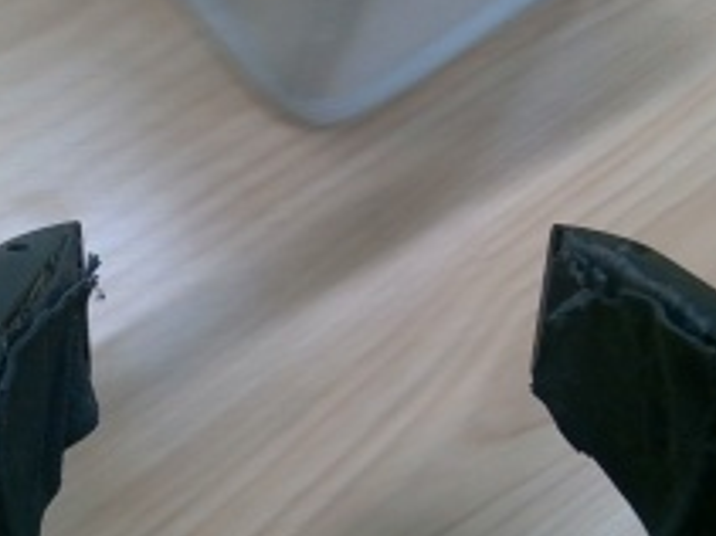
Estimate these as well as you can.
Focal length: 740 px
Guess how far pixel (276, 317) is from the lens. The distance between the lens and pixel (276, 317) is 12.9 cm.
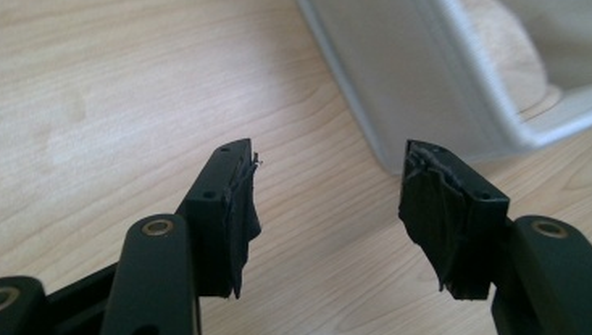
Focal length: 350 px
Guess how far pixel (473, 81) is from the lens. The distance between the lens and pixel (473, 81) is 12.1 cm.
